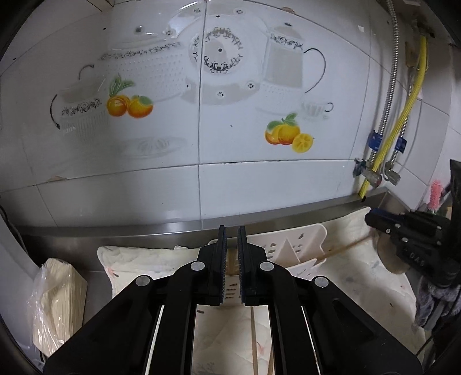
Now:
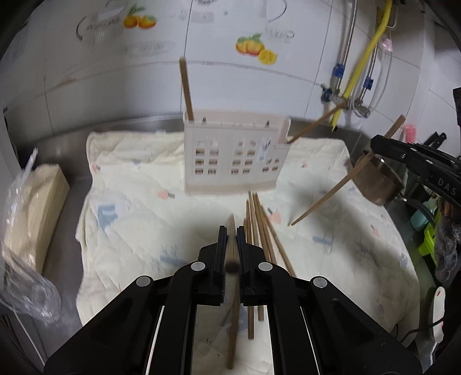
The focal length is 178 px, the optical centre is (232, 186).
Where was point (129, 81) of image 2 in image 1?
[132, 188]
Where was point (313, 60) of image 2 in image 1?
[350, 134]
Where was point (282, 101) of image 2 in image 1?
[314, 188]
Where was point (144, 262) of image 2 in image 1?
hidden
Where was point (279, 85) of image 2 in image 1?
[313, 172]
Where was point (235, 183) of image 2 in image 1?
hidden
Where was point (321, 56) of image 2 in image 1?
[358, 127]
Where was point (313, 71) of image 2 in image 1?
[349, 146]
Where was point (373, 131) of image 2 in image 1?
[398, 189]
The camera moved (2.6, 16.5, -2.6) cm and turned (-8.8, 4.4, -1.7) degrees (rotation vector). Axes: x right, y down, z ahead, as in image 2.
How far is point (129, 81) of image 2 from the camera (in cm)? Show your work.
Same point in image 1: (132, 188)
Lens distortion: too large to triangulate
Depth ~ 25.7 cm
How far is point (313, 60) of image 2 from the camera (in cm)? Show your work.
Same point in image 1: (350, 134)
Lens distortion: too large to triangulate
Depth ~ 32.8 cm
